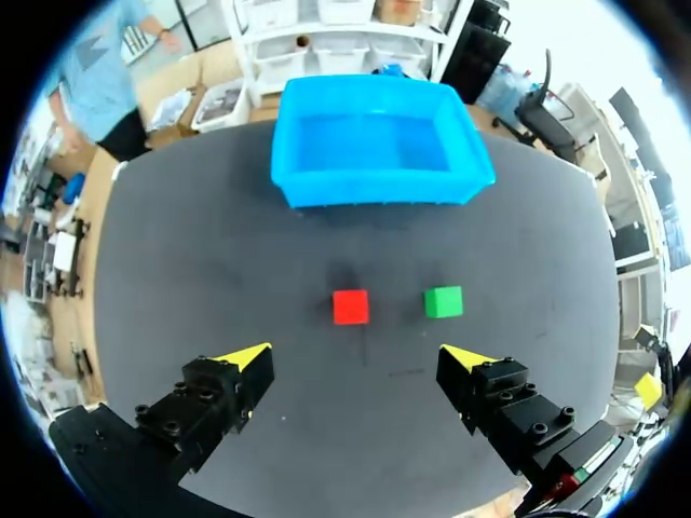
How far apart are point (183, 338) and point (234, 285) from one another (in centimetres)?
10.1

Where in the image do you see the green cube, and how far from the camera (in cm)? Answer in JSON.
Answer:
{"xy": [443, 301], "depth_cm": 21.6}

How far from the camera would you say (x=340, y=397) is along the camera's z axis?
8.55 inches

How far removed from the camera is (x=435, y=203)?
10.48 inches

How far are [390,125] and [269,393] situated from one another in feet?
1.25

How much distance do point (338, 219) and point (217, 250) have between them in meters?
0.15

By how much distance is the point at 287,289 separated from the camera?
0.772 feet

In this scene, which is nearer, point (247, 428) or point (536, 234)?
point (247, 428)

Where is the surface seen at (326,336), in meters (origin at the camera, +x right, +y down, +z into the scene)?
(-0.030, 0.075, 0.229)

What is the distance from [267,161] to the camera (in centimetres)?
26.3

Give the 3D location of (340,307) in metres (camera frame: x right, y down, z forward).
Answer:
(-0.014, 0.039, 0.208)

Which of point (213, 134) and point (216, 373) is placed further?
point (213, 134)

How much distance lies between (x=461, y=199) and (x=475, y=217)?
3.9 cm

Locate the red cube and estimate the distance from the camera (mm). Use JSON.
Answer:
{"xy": [350, 308], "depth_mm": 208}

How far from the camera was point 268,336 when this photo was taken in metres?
0.22

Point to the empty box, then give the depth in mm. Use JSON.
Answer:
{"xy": [378, 140], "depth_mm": 277}

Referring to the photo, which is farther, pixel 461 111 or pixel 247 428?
pixel 461 111

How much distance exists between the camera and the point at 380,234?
253mm

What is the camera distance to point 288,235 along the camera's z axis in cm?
24.6

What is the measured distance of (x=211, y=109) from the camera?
38.14 inches
